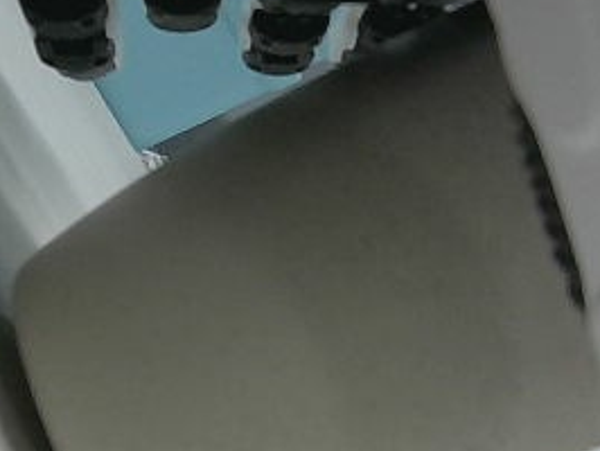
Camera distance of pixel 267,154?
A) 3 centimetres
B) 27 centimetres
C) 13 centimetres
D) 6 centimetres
C
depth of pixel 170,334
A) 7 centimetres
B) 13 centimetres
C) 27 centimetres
B
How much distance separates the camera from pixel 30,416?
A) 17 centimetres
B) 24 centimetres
A
